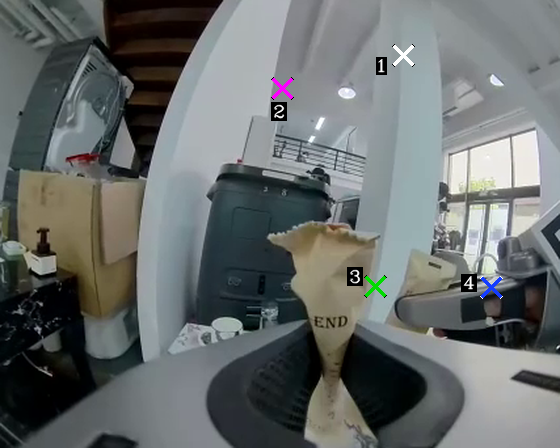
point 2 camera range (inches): 199
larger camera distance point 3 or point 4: point 3
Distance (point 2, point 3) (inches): 239
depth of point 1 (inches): 21
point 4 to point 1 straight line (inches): 35
